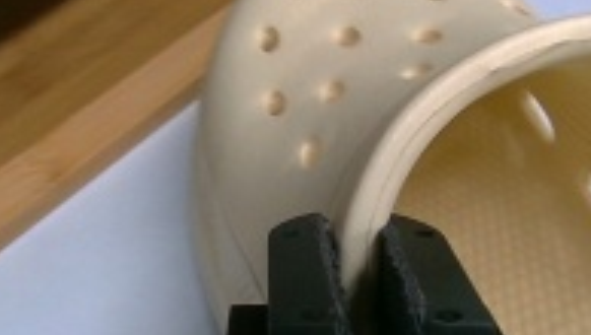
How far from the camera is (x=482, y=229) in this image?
0.199 meters

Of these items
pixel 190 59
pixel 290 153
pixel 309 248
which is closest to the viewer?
pixel 309 248

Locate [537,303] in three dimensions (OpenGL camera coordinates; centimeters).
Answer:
(6.9, -3.9, -18.7)

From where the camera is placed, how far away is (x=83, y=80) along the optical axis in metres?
0.243

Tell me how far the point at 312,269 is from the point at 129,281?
0.405 ft

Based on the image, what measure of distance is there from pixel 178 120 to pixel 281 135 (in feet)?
0.250

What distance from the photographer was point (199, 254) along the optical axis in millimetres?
197

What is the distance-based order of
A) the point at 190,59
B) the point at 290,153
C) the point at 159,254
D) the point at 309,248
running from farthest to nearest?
the point at 190,59, the point at 159,254, the point at 290,153, the point at 309,248

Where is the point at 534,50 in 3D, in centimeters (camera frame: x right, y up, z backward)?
(4.1, 2.0, -11.6)

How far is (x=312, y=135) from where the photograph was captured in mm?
167

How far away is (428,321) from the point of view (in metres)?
0.075

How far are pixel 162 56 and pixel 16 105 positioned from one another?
5.5 cm

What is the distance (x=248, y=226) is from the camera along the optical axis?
164 mm

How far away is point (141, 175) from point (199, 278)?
0.046 meters

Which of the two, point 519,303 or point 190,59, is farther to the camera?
point 190,59

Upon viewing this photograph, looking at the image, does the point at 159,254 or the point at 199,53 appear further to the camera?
the point at 199,53

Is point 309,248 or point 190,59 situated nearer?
point 309,248

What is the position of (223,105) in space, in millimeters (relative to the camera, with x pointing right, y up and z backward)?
(-19, 16, -178)

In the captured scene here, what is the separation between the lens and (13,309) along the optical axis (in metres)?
0.196

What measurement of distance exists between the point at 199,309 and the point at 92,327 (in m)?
0.032

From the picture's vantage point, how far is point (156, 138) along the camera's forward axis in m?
0.232

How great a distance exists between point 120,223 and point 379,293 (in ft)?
0.440

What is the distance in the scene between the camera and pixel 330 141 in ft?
0.537
